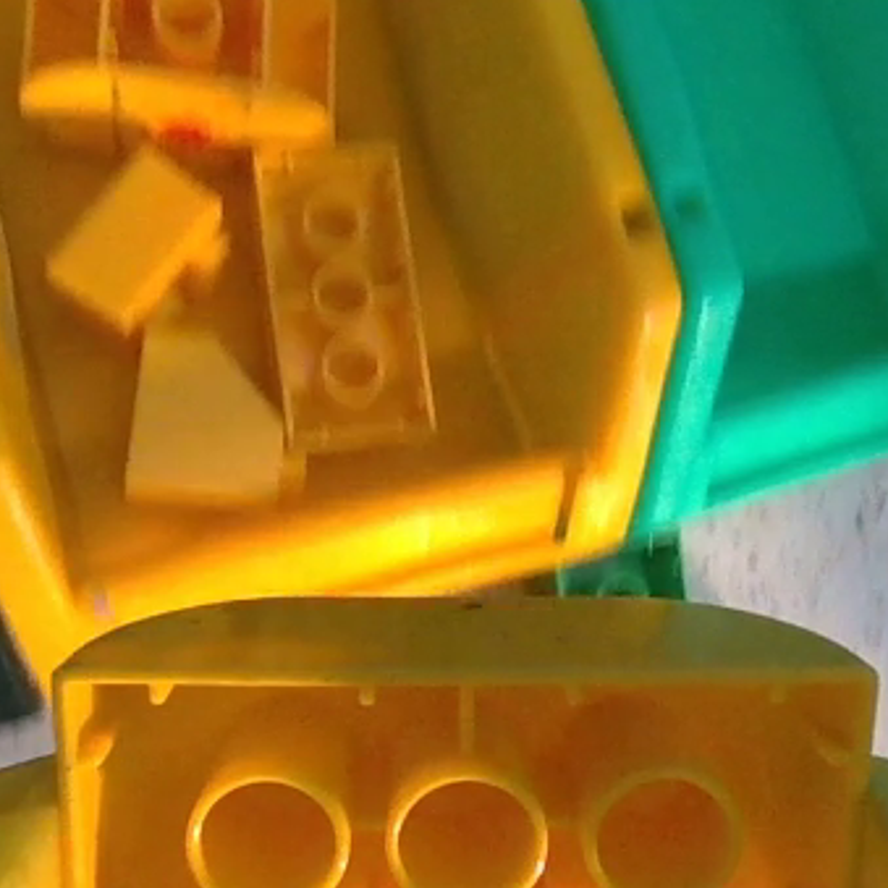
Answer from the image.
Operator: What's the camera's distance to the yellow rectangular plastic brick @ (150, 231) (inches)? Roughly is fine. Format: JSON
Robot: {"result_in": 8}
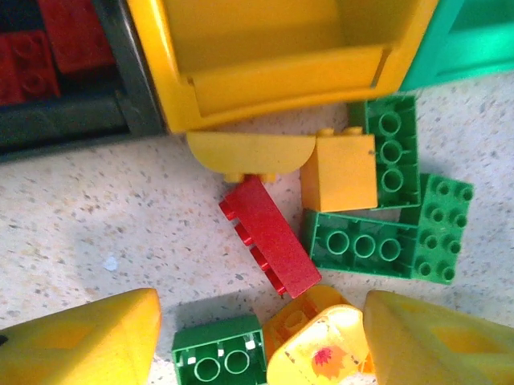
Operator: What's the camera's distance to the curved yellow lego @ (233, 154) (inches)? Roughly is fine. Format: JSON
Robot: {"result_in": 6}
